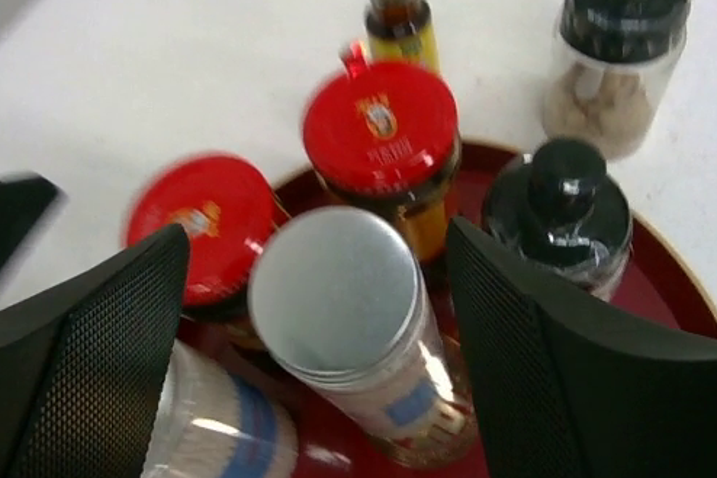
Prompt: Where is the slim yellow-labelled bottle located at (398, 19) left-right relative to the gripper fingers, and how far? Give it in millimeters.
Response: 40 millimeters right.

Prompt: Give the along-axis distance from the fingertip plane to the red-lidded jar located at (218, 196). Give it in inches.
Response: 2.3 inches.

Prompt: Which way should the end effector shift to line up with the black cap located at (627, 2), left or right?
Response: Right.

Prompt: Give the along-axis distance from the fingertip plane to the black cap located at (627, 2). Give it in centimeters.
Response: 15.2 centimeters.

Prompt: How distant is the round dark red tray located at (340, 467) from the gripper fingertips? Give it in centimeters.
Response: 20.3 centimeters.

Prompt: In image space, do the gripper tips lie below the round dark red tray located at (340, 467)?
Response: No.

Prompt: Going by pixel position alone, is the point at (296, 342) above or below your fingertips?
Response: Below.

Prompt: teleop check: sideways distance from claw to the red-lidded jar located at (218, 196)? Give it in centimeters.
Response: 4.3 centimeters left.

